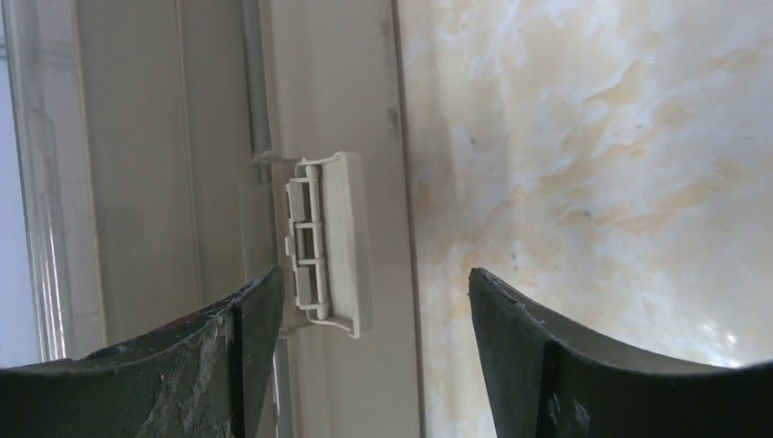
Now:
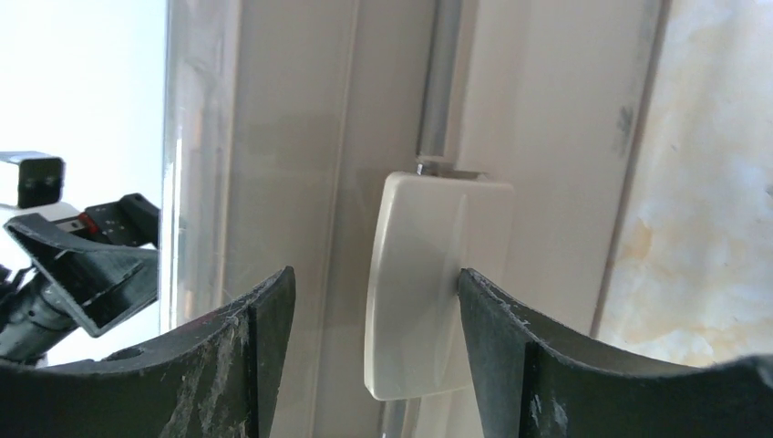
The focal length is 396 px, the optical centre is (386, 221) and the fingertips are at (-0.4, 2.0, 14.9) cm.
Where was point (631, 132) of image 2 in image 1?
[398, 124]
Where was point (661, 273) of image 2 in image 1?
[439, 210]
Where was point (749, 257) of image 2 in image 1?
[473, 182]
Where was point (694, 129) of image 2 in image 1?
[430, 115]
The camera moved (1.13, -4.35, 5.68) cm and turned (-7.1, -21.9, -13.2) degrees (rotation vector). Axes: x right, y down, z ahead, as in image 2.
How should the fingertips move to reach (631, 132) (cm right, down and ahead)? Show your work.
Match in image 1: (398, 124)
Lens distortion: small
With the camera's turn undone = (398, 124) rotated by (7.1, 21.9, 13.2) degrees = (595, 82)
Parallax in y = 82 - 132 = -50 px
Pixels from centre = 82 - 221 = -139 px
Depth = (focal length · move down - pixels from centre · move ahead) / parallax = (396 · (-4.35) - (-139) · 5.68) / (-50) = (-1722.6 - (-789.52)) / (-50) = -933.08 / (-50) = 18.7 cm
Right of the camera = (x - centre x) · depth / focal length = (631 - 386) · 18.7 / 396 = 11.6 cm
Down from the camera = (y - centre y) · depth / focal length = (132 - 221) · 18.7 / 396 = -4.2 cm
From the fingertips = (right, down, depth) - fingertips = (11.6, -4.2, 18.7) - (-0.4, 2.0, 14.9) = (12.0, -6.2, 3.8) cm
Would the fingertips close on that exact spot? no
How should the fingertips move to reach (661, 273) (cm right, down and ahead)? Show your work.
Match in image 1: (439, 210)
Lens distortion: small
With the camera's turn undone = (439, 210) rotated by (7.1, 21.9, 13.2) degrees = (618, 189)
Parallax in y = 189 - 273 = -84 px
Pixels from centre = 189 - 221 = -32 px
Depth = (focal length · move down - pixels from centre · move ahead) / parallax = (396 · (-4.35) - (-32) · 5.68) / (-84) = (-1722.6 - (-181.76)) / (-84) = -1540.84 / (-84) = 18.3 cm
Right of the camera ≈ 12.9 cm
Down from the camera ≈ 2.4 cm
From the fingertips = (right, down, depth) - fingertips = (12.9, 2.4, 18.3) - (-0.4, 2.0, 14.9) = (13.3, 0.4, 3.4) cm
Would the fingertips close on that exact spot? no
